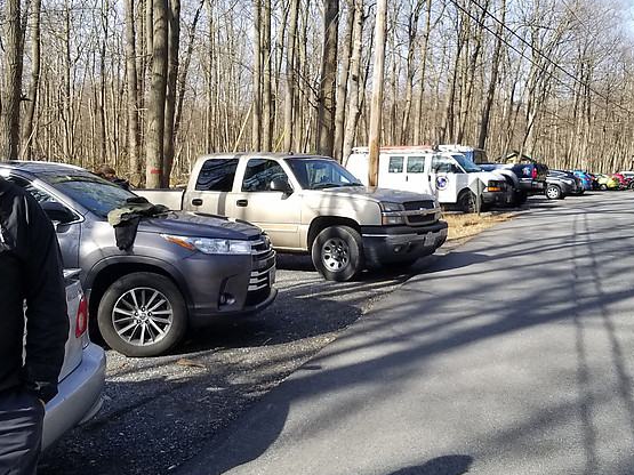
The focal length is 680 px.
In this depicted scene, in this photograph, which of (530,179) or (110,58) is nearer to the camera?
(530,179)

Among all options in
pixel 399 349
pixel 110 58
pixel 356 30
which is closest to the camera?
pixel 399 349

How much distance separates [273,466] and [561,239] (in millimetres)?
12174

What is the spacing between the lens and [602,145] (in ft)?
246

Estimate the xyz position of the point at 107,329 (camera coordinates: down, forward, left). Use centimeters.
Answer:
(83, 617, 188)

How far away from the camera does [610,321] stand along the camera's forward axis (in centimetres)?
749

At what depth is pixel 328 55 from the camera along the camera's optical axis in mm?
19426

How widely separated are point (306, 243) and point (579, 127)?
63748mm

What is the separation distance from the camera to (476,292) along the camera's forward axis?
358 inches

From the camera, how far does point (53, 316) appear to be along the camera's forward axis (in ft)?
7.84

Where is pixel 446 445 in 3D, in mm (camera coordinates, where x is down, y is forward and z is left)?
(1301, 4258, -806)

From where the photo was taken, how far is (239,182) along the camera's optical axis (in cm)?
1041

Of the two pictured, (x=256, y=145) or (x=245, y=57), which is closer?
(x=256, y=145)

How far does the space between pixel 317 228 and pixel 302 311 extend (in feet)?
7.79

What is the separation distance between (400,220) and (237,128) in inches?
1853

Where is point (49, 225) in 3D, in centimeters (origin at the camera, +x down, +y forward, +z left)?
(-4, 246, 96)

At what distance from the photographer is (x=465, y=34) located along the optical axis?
3817cm

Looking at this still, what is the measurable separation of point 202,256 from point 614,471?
12.2 feet

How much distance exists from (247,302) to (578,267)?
21.8 ft

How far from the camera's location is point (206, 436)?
4.43 m

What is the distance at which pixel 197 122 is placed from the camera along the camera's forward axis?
2516 inches

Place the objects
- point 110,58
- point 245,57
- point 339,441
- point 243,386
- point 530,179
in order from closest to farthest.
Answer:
point 339,441 < point 243,386 < point 530,179 < point 110,58 < point 245,57

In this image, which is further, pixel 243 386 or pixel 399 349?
pixel 399 349
